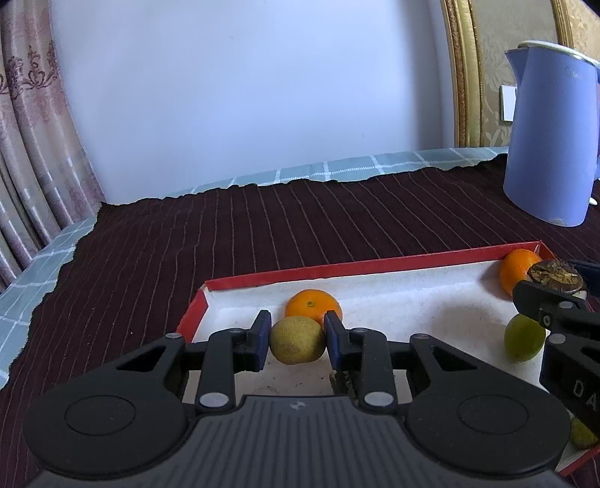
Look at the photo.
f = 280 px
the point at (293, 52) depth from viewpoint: 56.8 cm
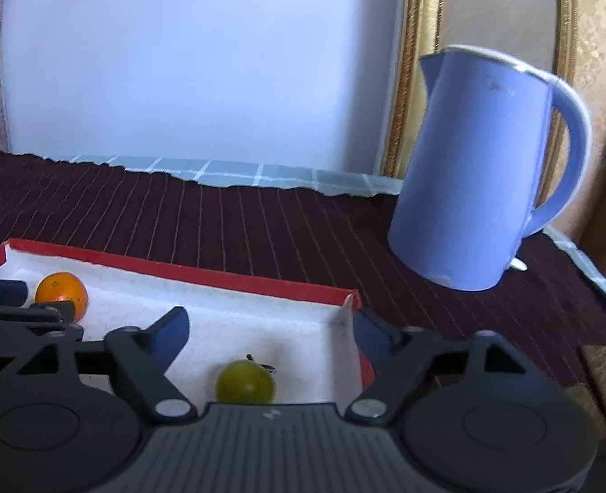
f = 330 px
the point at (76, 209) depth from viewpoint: 34.3 cm
